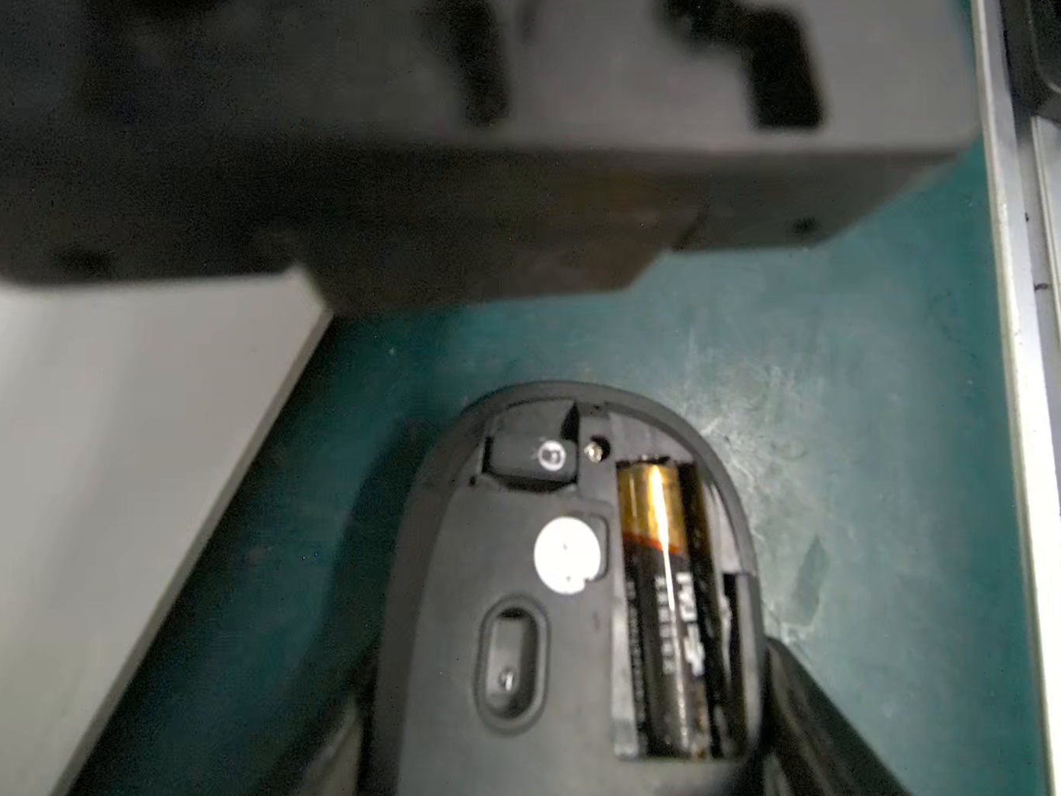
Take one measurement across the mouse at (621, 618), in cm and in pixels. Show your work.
Real span ≈ 5.3 cm
Edges: (385, 618), (761, 618)
Span in the image = 761 - 385 = 376 px
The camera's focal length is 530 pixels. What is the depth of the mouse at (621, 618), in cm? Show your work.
Distance = focal length · real span / span in the image = 530 · 5.3 / 376 = 7.5 cm
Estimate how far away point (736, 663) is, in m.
0.073
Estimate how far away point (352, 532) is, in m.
0.102
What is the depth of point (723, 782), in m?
0.067
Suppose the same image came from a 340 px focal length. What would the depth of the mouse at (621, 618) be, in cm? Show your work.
Distance = focal length · real span / span in the image = 340 · 5.3 / 376 = 4.8 cm
